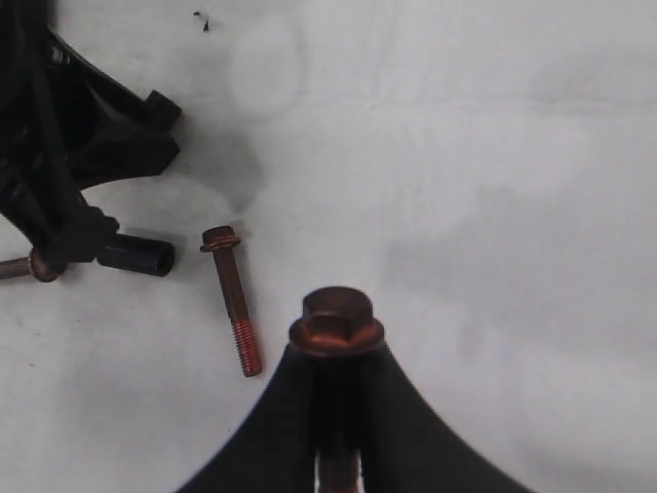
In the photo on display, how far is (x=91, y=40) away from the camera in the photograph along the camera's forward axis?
11.61 inches

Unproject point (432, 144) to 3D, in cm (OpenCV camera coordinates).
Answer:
(5.2, -4.1, 25.9)

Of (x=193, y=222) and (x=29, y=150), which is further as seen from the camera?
(x=193, y=222)

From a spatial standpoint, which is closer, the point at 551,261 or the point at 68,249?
the point at 68,249

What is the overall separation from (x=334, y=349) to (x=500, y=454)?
0.177 m

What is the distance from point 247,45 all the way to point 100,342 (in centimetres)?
17.9

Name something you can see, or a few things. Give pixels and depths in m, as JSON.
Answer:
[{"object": "spare sleeve", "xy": [137, 256], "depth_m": 0.256}, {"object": "loose bolt", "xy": [233, 298], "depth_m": 0.251}]

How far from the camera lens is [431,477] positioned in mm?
67

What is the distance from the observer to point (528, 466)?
0.754 feet

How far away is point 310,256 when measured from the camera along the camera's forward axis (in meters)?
0.258

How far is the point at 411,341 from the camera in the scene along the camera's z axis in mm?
245

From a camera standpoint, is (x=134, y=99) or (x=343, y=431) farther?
(x=134, y=99)

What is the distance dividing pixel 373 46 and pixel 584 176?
12.7cm

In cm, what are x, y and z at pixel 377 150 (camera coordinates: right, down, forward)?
(2.4, -3.9, 26.2)

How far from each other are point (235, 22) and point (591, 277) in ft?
0.755

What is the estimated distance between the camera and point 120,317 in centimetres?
26.6

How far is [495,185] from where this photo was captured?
0.252 meters

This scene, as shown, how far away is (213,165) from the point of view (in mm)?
273
